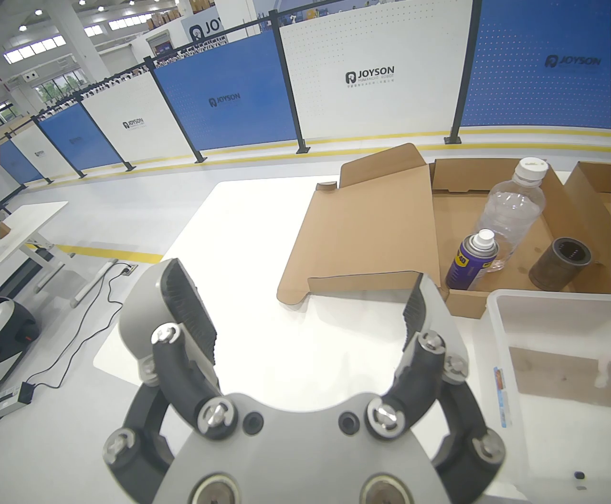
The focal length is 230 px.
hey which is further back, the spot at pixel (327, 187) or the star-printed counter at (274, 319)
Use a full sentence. I don't see any star-printed counter in this image.
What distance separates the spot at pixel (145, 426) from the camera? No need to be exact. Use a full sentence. From where the picture was taken, the spot at pixel (145, 426) is about 7 centimeters away.
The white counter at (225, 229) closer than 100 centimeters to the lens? Yes.
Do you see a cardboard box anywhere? Yes.
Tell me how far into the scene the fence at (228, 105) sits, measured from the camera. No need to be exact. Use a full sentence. The camera sees the fence at (228, 105) at a depth of 240 centimeters.
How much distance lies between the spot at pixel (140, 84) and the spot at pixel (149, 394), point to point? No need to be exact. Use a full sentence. The distance of the spot at pixel (140, 84) from the spot at pixel (149, 394) is about 360 centimeters.
